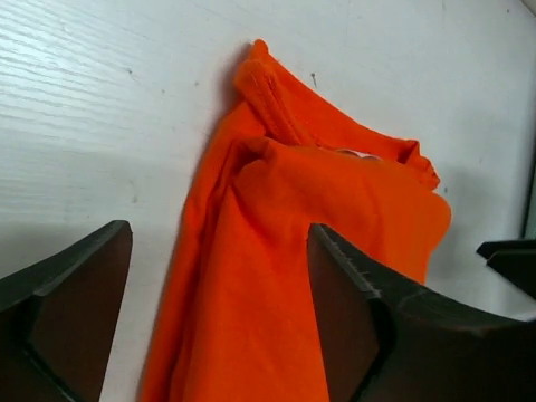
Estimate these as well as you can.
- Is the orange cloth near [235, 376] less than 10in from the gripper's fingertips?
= yes
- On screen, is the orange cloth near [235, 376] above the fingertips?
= no
